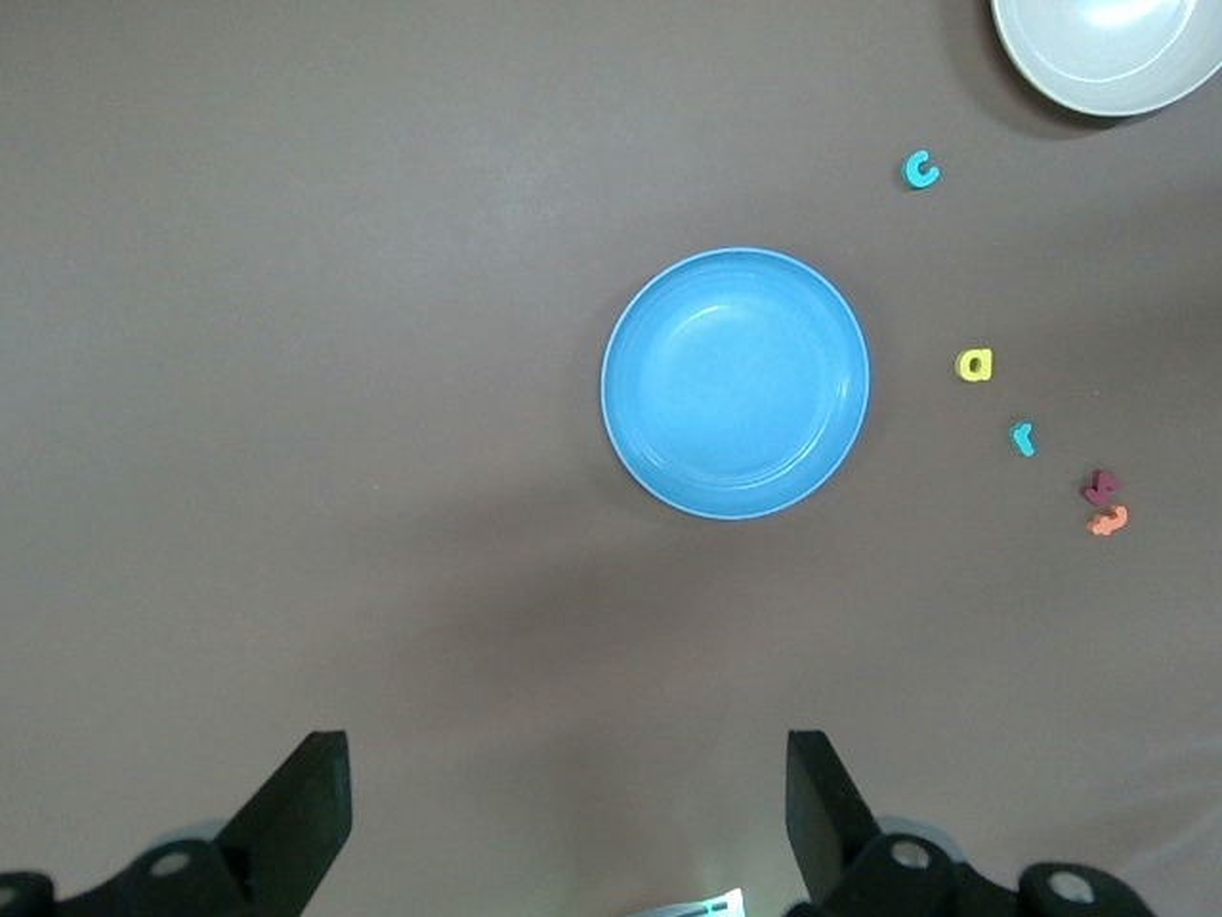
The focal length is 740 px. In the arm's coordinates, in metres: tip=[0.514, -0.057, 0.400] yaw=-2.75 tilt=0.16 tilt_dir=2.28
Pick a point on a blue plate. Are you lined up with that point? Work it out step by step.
Blue plate: pixel (736, 367)
Where the gripper would land: (575, 424)
Gap right in the picture ≈ 0.121 m
Gap up in the picture ≈ 0.039 m
Picture right, in the arm's axes = (cos(yaw), sin(yaw)) = (cos(-2.75), sin(-2.75)) = (-0.924, -0.382)
Picture up, in the arm's axes = (-sin(yaw), cos(yaw)) = (0.382, -0.924)
Move = gap right × picture right + gap up × picture up = 0.121 × (-0.924, -0.382) + 0.039 × (0.382, -0.924) = (-0.097, -0.082) m
Goal = tip + move = (0.514, -0.057) + (-0.097, -0.082) = (0.417, -0.139) m
Distance to move = √((-0.097)² + (-0.082)²) = 0.127 m
Lined up (within 0.02 m)? 0.127 ≥ 0.02, so no
